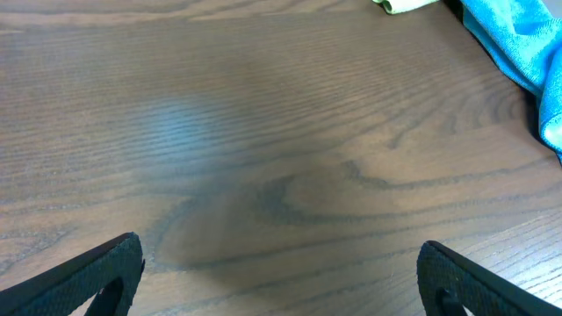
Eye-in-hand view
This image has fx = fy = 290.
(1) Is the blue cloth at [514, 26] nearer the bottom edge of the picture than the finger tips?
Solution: No.
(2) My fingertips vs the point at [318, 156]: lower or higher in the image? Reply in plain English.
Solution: In the image, the fingertips appear lower than the point at [318, 156].
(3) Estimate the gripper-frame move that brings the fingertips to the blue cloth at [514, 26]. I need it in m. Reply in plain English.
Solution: 0.273 m to the right, 0.073 m up and 0.293 m forward, gripper frame.
